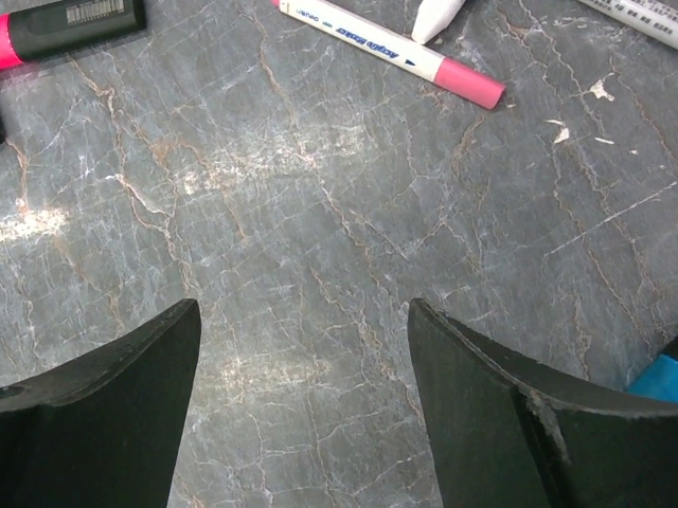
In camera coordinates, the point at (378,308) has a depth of 22.4 cm.
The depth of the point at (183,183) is 23.8 cm.
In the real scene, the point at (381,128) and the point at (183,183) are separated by 10.7 cm, point to point.
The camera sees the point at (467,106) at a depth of 22.0 cm.
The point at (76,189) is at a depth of 24.7 cm.
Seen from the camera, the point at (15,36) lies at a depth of 23.6 cm.
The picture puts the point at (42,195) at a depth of 25.0 cm.
